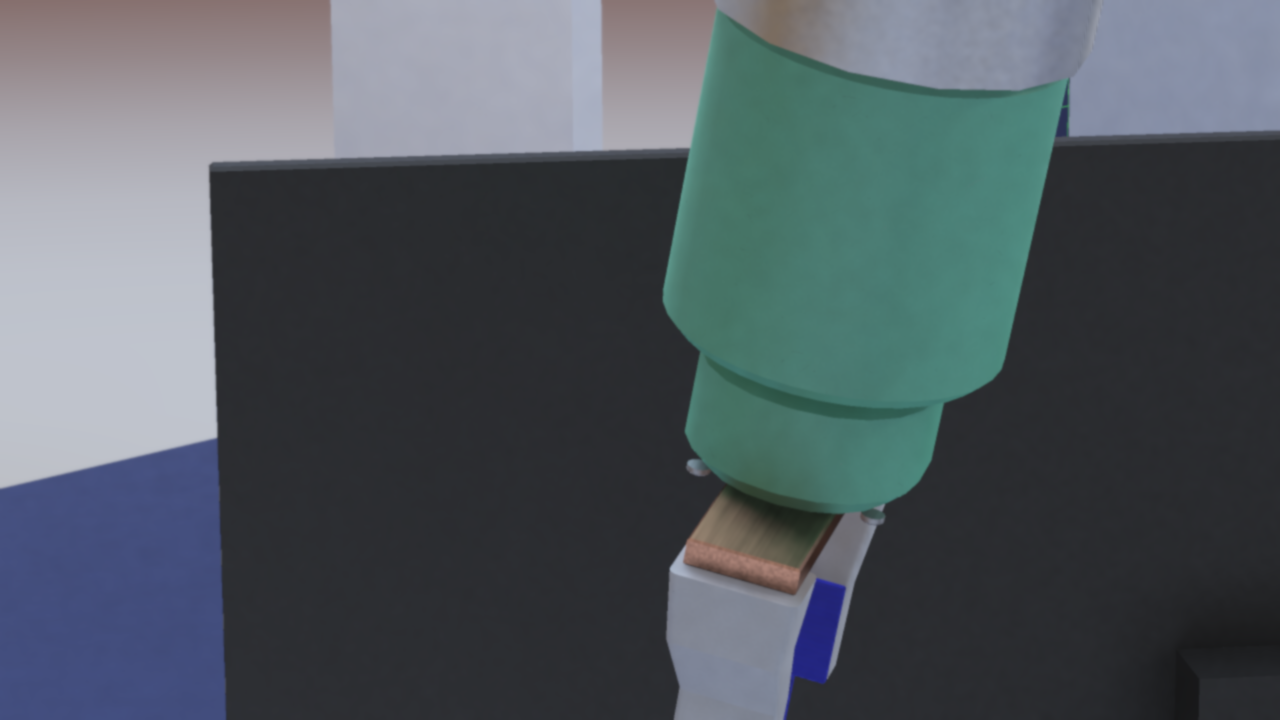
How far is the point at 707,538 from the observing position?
2.895ft

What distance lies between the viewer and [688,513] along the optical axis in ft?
3.604

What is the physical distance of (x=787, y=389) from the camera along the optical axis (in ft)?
2.894

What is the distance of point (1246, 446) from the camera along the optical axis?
111.1 cm

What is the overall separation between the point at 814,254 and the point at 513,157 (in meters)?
0.218

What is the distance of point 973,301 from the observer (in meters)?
0.880

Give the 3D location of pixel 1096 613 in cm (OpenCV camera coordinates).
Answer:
(11.5, 6.4, 111.7)

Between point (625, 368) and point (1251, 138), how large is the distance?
0.539 feet

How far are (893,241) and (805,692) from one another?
27.0 centimetres

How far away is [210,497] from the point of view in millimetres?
5791

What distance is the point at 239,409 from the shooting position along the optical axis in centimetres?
107.9

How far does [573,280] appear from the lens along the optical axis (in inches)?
42.57

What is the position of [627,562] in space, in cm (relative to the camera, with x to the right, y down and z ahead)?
(-0.3, 5.0, 110.0)

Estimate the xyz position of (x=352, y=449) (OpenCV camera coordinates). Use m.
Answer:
(-0.070, 0.022, 1.085)

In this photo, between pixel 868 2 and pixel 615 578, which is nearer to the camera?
pixel 868 2

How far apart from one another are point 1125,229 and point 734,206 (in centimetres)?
24.1

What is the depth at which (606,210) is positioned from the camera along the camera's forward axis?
107.8cm

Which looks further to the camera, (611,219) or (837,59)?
(611,219)

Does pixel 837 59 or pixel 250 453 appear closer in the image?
pixel 837 59

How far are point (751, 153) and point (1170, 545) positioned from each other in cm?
28.4

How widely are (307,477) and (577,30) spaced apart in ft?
8.090
